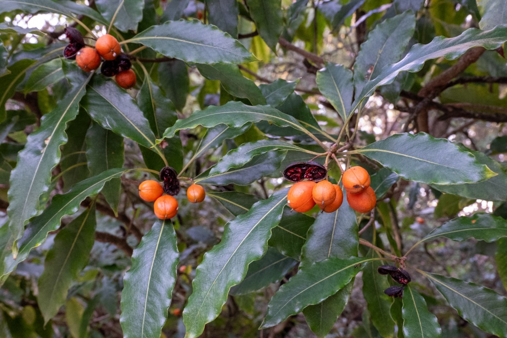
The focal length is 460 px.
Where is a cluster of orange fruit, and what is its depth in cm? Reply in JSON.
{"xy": [334, 193], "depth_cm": 19.3}
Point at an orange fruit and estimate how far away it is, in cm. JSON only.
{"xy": [301, 196], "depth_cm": 19.8}
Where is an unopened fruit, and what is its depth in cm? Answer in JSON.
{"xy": [362, 200], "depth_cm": 19.9}
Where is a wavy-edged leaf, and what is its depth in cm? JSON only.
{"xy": [40, 160], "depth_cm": 22.9}
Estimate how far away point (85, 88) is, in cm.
26.0
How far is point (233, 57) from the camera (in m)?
0.236
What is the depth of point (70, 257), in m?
0.297
